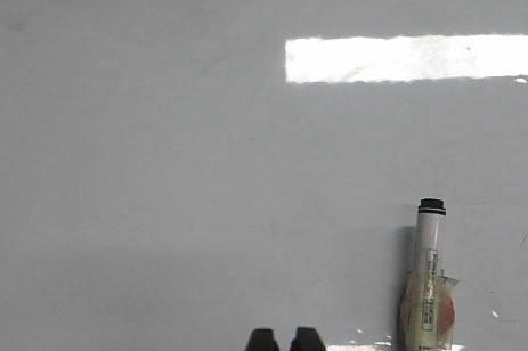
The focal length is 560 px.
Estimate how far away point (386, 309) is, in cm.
33.2
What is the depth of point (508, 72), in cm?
36.1
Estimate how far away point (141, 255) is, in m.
0.330
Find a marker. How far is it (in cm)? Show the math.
Position in the image: (423, 295)
Edge pixels: (405, 325), (436, 327)
Size in the image = sqrt((436 - 405)**2 + (327 - 325)**2) = 31 px
Real size ~ 1.6 cm
Depth = focal length * real size / size in the image = 560 * 1.6 / 31 = 28.9 cm
